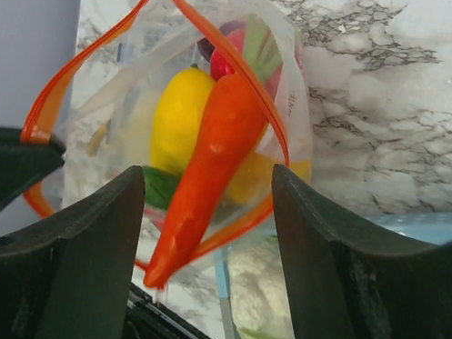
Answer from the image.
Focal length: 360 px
Q: fingers to the orange carrot at (x=216, y=148) how far
(in centimeters) Just the number.
A: 6.7
